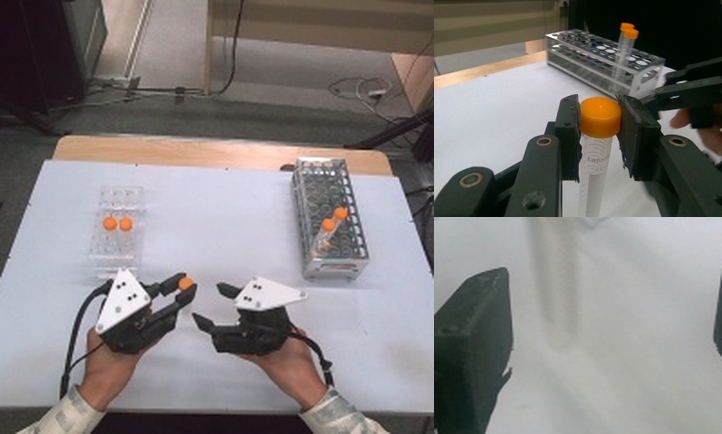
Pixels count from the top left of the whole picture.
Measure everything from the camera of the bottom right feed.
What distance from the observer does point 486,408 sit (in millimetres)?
82

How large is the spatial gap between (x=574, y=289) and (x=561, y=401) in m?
0.076

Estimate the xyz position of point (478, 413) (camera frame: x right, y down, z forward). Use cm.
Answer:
(-2.0, 1.8, 7.7)

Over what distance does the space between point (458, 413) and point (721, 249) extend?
222mm

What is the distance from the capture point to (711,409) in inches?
7.12

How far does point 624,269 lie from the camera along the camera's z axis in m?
0.241

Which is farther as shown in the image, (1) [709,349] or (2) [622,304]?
(2) [622,304]

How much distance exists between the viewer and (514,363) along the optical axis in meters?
0.204

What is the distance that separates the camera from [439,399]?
7.4 cm

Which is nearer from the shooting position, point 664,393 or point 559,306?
point 664,393

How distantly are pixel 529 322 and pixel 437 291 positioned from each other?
0.070m

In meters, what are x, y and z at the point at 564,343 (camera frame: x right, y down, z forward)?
(-0.007, 0.010, 0.210)

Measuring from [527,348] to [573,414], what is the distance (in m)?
0.048

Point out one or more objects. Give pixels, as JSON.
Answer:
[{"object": "blurred tube", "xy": [553, 264]}]

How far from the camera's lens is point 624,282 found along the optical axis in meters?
0.233

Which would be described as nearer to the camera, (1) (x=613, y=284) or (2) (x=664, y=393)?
(2) (x=664, y=393)

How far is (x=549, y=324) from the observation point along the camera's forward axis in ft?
0.717

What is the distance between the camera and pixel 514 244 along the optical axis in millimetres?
263
